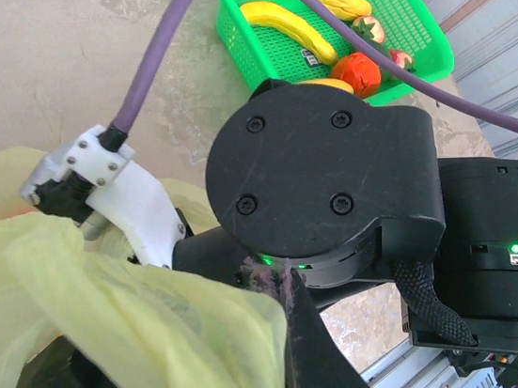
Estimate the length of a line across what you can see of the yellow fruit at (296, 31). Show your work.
Real span ≈ 15.8 cm
Edges: (245, 4), (337, 53)
Span in the image = √((337 − 245)² + (53 − 4)²) = 104 px
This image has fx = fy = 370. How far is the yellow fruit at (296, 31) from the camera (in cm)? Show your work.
Distance = focal length × real span ÷ span in the image = 370 × 15.8 ÷ 104 = 56.2 cm
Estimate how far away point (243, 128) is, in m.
0.122
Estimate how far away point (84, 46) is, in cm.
42.4
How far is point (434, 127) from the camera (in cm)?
67.0
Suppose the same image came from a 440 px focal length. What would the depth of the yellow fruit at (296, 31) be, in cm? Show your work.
Distance = focal length × real span ÷ span in the image = 440 × 15.8 ÷ 104 = 66.8 cm
